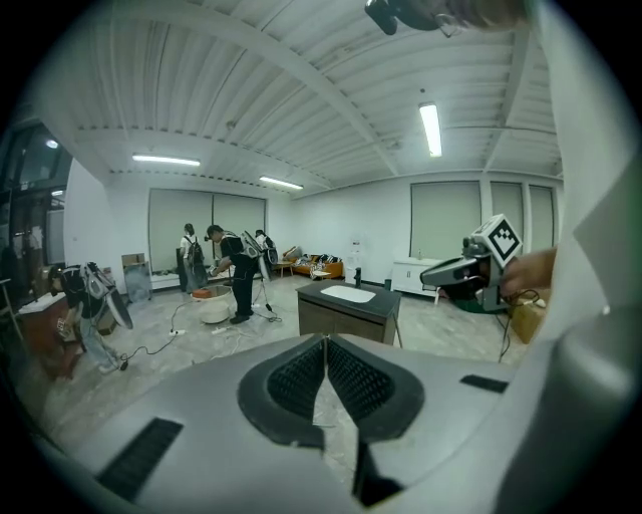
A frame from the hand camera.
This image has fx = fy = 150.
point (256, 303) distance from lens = 2.66 m
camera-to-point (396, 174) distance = 2.98 m
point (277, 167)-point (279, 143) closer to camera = Point (279, 143)
